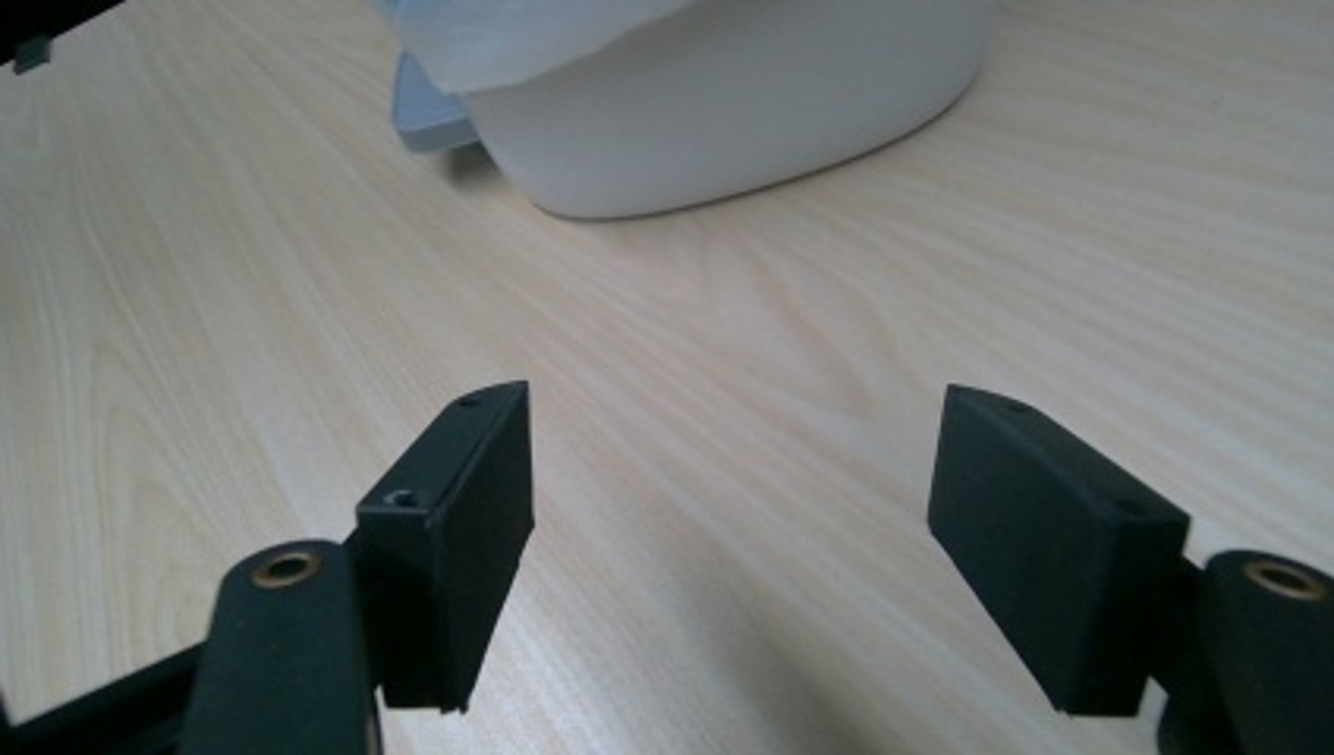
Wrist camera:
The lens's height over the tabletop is fifteen centimetres.
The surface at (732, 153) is two centimetres above the tabletop.
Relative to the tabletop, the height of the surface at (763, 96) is four centimetres.
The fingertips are six centimetres off the tabletop.
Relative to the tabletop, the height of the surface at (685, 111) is four centimetres.
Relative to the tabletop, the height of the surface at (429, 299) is zero centimetres.
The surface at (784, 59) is four centimetres above the tabletop.
